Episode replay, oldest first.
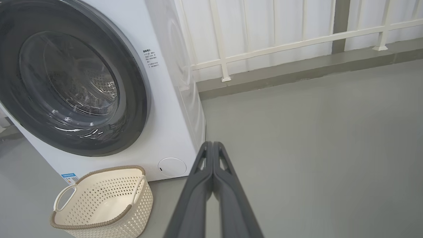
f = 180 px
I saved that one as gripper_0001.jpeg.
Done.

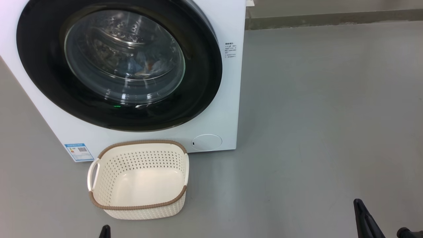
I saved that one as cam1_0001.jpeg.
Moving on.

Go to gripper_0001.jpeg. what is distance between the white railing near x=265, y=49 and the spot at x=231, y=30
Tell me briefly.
I'd say 257 mm.

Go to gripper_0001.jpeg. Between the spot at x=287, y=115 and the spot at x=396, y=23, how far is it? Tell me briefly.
Best guess: 1009 mm.

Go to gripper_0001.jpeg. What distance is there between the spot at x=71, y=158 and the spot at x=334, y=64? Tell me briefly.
It comes to 1531 mm.

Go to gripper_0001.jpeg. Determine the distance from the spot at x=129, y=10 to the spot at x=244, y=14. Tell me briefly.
888 mm or so.

